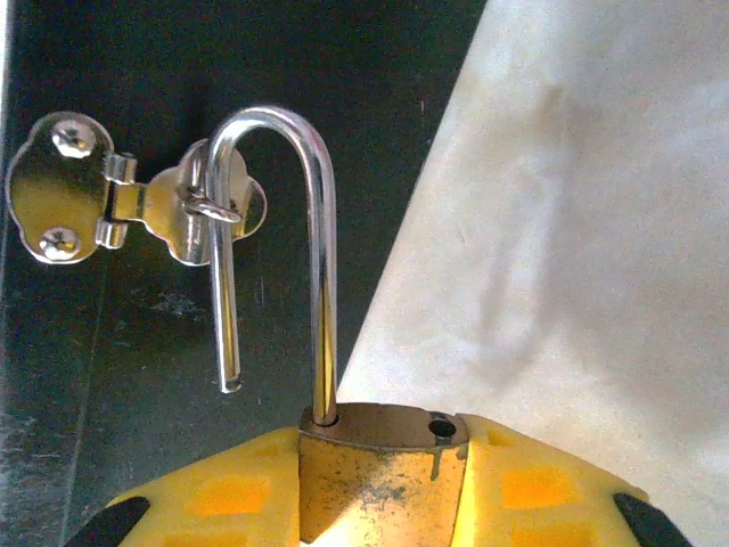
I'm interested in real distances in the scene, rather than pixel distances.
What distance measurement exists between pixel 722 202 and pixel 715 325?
2.0 centimetres

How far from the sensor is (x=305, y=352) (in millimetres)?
136

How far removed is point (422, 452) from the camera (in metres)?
0.076

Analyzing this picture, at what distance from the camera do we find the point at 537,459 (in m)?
0.074

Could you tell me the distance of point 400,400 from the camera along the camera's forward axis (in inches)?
4.81

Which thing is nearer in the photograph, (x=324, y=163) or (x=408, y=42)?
(x=324, y=163)

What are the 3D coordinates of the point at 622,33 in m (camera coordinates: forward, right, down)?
(0.084, 0.049, -0.046)

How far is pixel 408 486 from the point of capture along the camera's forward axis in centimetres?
7.7

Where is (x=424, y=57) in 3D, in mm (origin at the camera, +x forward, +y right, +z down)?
(105, 14, -52)

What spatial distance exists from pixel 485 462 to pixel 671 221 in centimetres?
5.3

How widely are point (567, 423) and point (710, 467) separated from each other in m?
0.023

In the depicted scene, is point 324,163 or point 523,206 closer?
point 324,163

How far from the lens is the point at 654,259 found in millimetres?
80

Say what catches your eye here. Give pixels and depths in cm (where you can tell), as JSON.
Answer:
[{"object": "padlock", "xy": [382, 456], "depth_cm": 7.6}, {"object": "hasp", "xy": [148, 205]}, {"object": "box", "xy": [285, 57]}]

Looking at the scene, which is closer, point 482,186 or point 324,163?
point 324,163

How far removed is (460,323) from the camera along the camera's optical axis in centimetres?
10.9

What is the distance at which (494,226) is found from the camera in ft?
0.338

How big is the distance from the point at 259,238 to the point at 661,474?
0.318 feet
